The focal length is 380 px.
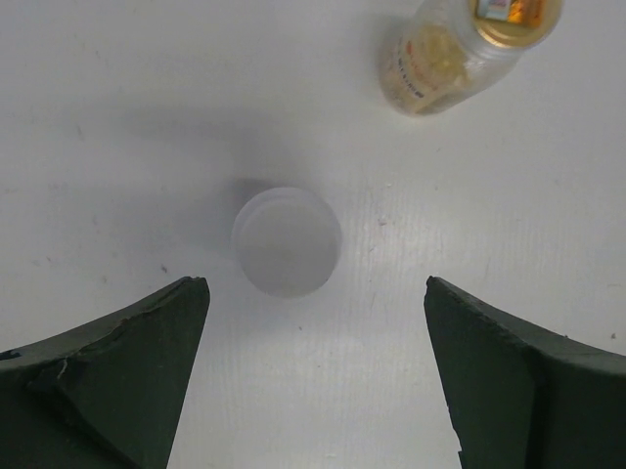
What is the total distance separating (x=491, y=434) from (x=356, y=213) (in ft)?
0.524

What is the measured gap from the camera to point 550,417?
6.8 cm

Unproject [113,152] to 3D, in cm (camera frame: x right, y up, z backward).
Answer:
(-11.4, 4.9, -21.8)

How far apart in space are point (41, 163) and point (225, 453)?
8.13 inches

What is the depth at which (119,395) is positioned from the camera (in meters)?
0.086

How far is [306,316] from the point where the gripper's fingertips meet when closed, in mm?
95

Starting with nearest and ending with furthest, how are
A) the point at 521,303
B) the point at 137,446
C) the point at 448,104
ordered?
the point at 137,446 → the point at 448,104 → the point at 521,303

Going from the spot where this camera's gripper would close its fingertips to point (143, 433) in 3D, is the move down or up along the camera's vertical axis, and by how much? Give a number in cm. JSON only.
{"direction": "down", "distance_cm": 3.2}

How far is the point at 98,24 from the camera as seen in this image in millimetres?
211

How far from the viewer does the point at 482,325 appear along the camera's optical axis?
9.6 centimetres

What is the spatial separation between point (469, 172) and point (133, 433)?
0.740ft

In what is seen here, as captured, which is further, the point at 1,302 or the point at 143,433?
the point at 1,302

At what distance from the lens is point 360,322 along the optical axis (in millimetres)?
244

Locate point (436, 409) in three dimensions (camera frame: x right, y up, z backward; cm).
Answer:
(8.3, -11.5, -25.5)

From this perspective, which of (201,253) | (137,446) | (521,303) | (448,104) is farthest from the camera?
(521,303)

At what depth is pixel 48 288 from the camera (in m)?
0.222

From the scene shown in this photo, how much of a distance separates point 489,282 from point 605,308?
0.293ft

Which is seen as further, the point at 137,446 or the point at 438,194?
the point at 438,194

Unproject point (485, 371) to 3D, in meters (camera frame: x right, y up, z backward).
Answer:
(0.042, -0.033, -0.094)

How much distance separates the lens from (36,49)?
0.209 m

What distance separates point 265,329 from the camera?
0.237 meters

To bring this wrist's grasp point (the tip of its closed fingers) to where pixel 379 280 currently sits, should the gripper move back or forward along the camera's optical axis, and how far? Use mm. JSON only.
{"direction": "forward", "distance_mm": 93}

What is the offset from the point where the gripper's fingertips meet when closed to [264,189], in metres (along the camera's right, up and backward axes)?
(-0.029, 0.047, -0.080)

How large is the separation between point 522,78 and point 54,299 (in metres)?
0.316

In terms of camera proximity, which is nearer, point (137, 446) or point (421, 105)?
point (137, 446)

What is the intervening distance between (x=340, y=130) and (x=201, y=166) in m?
0.086

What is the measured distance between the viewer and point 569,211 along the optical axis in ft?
0.828
